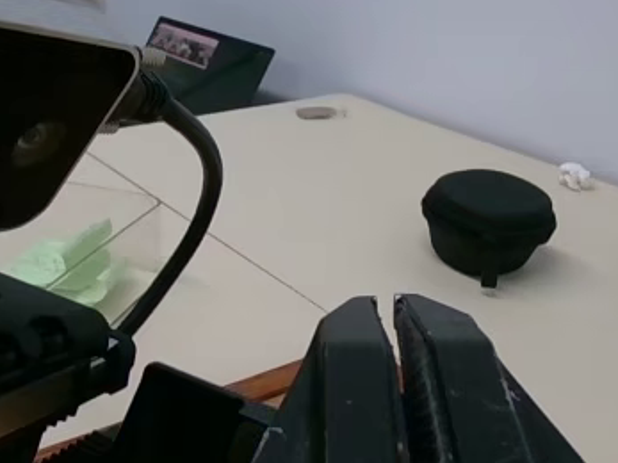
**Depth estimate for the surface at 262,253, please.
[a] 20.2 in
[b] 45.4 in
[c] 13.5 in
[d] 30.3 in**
a

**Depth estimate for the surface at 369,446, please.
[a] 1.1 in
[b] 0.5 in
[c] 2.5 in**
c

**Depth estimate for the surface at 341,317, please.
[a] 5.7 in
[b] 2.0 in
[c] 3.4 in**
c

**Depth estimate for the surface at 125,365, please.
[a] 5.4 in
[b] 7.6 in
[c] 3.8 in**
a

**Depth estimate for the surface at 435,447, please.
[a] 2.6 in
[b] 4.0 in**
a

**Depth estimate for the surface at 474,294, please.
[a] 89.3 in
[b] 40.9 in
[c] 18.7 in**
c

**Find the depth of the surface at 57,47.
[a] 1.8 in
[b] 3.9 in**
b

